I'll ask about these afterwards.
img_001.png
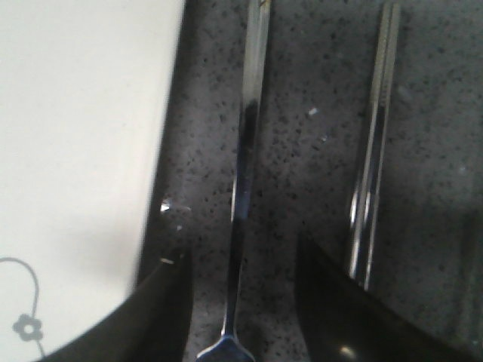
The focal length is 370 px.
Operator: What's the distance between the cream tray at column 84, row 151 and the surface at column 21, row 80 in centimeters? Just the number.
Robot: 3.5
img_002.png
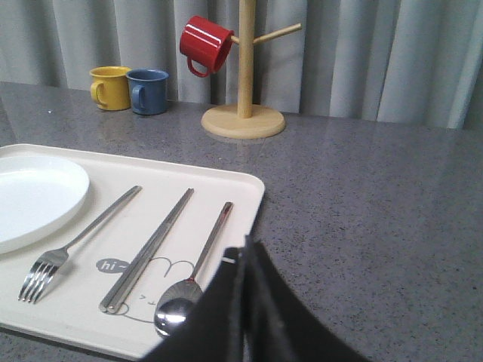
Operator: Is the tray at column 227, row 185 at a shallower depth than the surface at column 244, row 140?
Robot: Yes.
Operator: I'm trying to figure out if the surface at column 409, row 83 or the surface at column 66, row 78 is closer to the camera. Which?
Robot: surface at column 409, row 83
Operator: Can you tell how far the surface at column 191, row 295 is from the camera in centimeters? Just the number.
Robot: 29.3
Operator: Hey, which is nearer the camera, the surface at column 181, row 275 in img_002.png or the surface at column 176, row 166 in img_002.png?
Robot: surface at column 181, row 275 in img_002.png
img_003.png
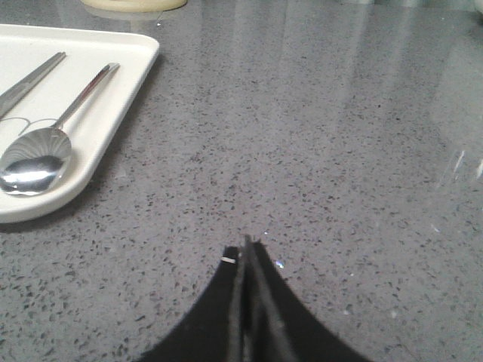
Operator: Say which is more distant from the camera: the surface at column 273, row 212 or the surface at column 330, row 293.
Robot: surface at column 273, row 212
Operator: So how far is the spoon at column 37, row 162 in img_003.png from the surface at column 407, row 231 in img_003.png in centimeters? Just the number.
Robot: 20.0
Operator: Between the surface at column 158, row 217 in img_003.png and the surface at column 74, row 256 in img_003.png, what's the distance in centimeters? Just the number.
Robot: 4.2
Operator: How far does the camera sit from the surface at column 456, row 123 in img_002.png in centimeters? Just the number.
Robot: 66.2
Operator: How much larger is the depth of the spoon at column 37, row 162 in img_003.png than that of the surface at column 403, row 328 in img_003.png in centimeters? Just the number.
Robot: 5.5
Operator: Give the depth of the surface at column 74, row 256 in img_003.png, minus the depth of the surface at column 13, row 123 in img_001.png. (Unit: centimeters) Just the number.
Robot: 2.3
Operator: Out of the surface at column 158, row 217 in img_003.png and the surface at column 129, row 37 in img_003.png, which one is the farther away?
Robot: surface at column 129, row 37 in img_003.png
